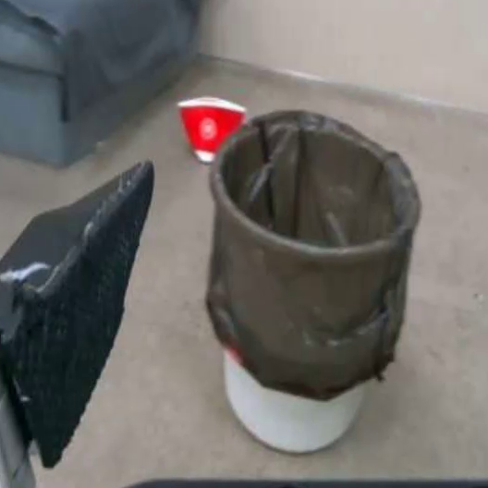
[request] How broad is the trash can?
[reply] 230 mm
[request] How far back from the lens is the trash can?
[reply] 446 mm
